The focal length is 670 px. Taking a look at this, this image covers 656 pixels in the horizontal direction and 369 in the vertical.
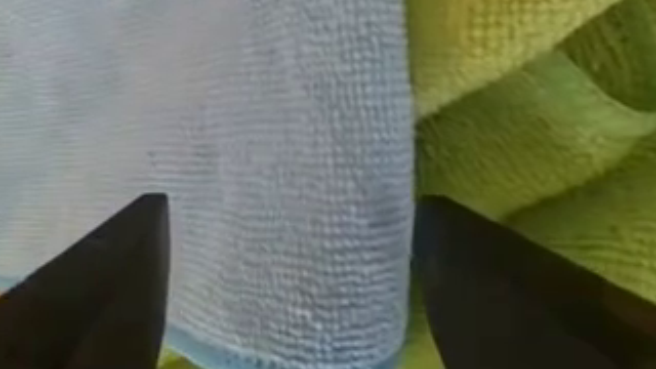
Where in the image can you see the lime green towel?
(616,15)

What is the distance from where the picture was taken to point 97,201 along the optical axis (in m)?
0.175

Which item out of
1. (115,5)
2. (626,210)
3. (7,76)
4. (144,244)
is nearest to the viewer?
(144,244)

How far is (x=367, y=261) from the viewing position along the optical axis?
121mm

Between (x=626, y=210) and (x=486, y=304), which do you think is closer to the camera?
(x=486, y=304)

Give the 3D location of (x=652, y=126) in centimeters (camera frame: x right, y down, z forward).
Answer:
(5.4, -1.0, 11.8)

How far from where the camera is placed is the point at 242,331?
134mm

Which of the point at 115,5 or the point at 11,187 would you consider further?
the point at 11,187

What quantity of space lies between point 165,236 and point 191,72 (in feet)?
0.203

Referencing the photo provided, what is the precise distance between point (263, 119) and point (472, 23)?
4.4cm

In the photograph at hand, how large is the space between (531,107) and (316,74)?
0.126 ft

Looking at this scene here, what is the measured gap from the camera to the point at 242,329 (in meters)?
0.134

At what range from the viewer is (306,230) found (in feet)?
0.414

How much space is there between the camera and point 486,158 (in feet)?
0.431

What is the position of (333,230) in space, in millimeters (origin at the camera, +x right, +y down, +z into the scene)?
(0, 8, 123)

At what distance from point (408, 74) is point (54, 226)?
0.126m

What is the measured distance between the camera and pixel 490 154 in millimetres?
131

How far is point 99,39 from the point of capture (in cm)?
16.4
